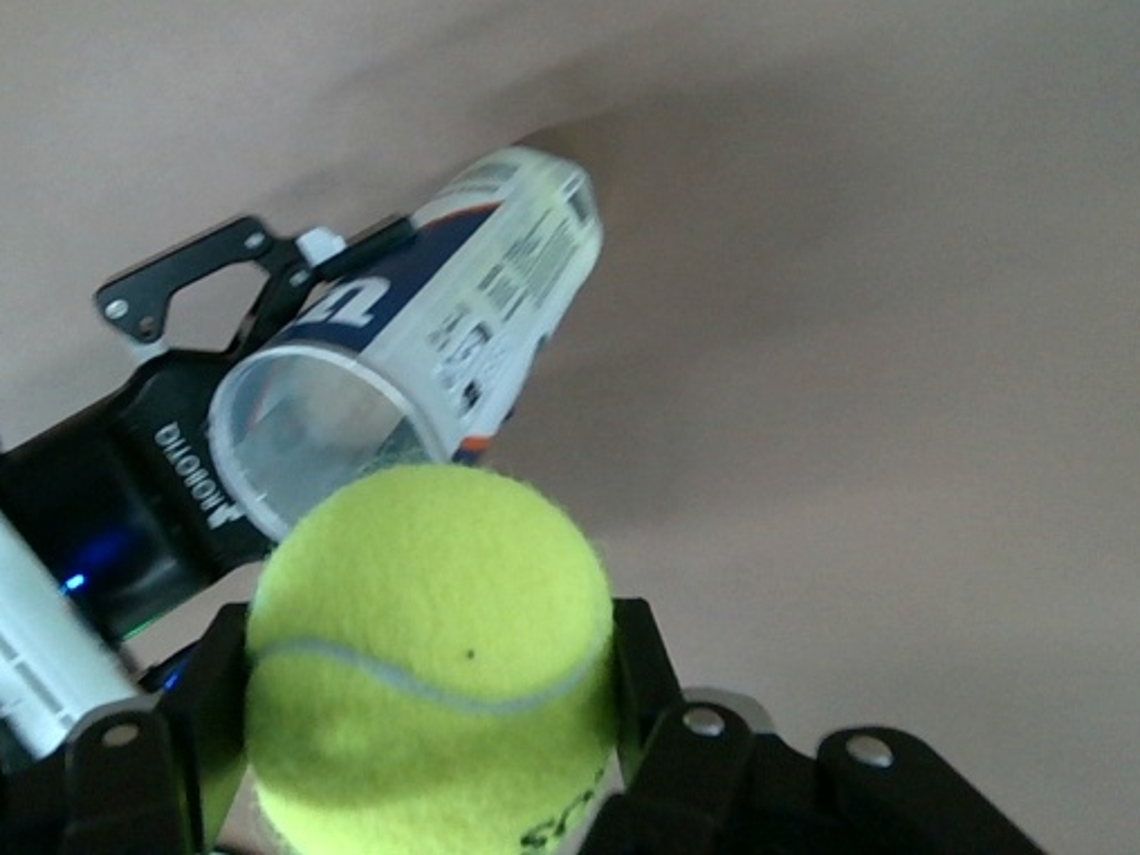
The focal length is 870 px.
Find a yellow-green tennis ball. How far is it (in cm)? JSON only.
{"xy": [429, 624], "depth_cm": 11.9}
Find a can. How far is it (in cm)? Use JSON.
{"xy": [405, 366], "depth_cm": 22.9}
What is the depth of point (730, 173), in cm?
37.0
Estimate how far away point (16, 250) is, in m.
0.512
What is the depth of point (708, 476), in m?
0.447
